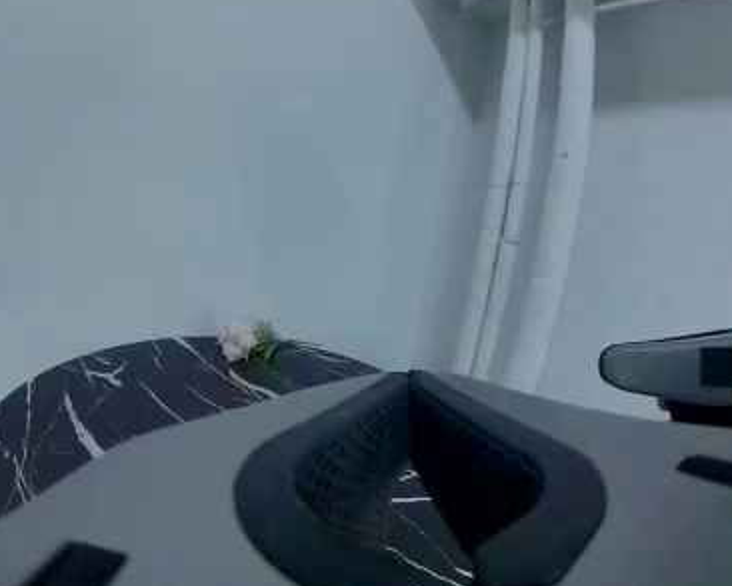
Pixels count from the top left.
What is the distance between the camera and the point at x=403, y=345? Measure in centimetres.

The camera is separated from the point at x=403, y=345 by 123.2 cm.

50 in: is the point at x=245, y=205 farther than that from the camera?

no

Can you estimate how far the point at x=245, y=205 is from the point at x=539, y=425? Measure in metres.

A string stretched from the point at x=539, y=425 to the point at x=245, y=205 would measure 0.829 m.

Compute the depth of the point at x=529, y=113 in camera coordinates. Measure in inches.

The distance between the lens and the point at x=529, y=113 is 26.7 in.

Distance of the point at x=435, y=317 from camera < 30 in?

no

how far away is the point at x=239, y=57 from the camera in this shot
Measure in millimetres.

The distance between the lens and the point at x=239, y=57 is 612 mm.

